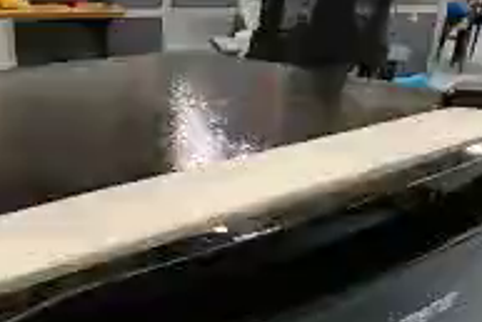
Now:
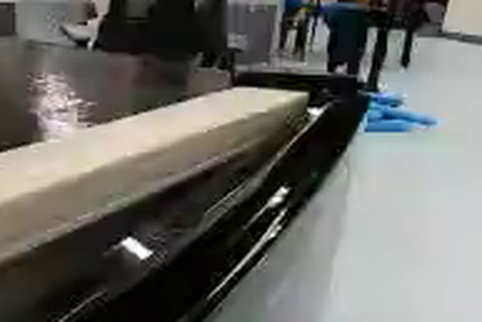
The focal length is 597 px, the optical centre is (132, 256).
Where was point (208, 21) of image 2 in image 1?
[368, 32]
